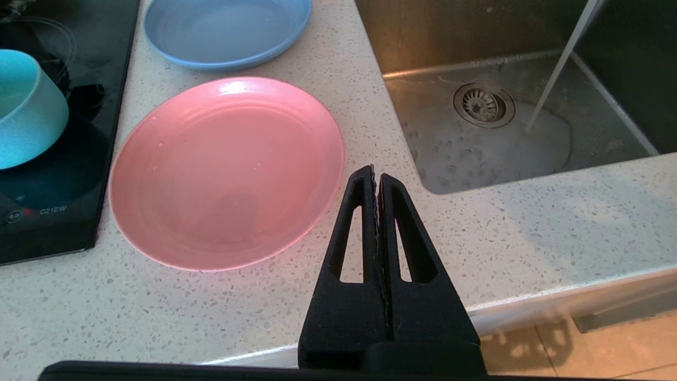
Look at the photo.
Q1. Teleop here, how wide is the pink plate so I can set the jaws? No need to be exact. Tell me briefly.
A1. Just about 198mm.

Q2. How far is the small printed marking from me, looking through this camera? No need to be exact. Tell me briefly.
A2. About 299mm.

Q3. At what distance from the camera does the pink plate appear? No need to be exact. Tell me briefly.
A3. Depth: 317mm.

